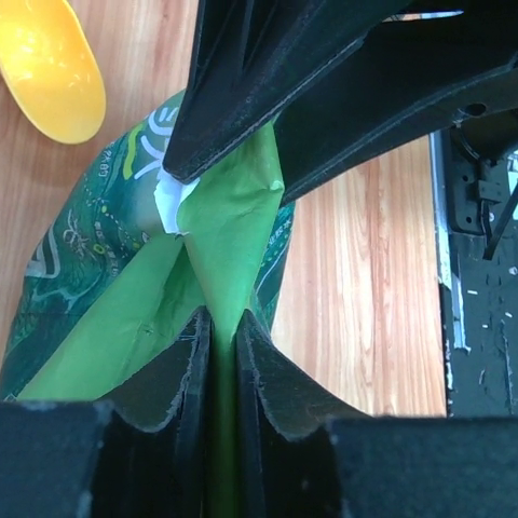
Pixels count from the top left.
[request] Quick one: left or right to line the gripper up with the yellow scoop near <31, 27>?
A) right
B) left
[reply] B
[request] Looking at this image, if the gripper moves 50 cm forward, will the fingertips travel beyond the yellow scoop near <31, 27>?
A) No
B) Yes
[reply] B
